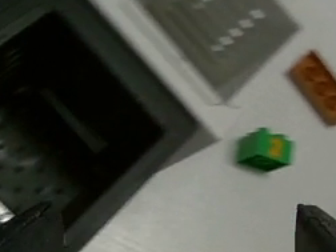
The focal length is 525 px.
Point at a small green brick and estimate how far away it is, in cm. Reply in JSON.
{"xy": [265, 151], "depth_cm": 38.9}
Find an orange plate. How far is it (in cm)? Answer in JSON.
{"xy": [321, 87], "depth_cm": 45.7}
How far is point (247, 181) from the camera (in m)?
0.41
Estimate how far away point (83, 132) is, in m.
0.31
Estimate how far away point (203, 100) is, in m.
0.26
